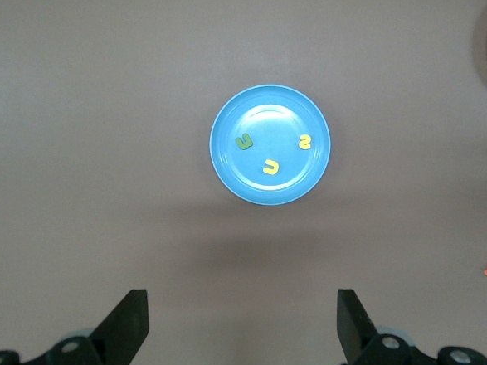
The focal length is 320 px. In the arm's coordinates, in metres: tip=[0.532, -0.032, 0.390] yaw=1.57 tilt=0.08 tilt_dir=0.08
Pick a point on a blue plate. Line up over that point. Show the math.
Blue plate: pixel (270, 137)
Going straight down, the gripper lands at: (256, 172)
Offset right in the image ≈ 0.024 m
Offset up in the image ≈ 0.059 m
Image right, in the arm's axes = (cos(yaw), sin(yaw)) = (cos(1.57), sin(1.57)) = (0.001, 1.000)
Image up, in the arm's axes = (-sin(yaw), cos(yaw)) = (-1.000, 0.001)
Move = offset right * image right + offset up * image up = 0.024 * (0.001, 1.000) + 0.059 * (-1.000, 0.001) = (-0.059, 0.024) m
Target = tip + move = (0.532, -0.032) + (-0.059, 0.024) = (0.473, -0.008) m
Length of the move = sqrt((-0.059)^2 + 0.024^2) = 0.064 m
Lined up to begin with (within 0.02 m)? 0.064 >= 0.02, so no
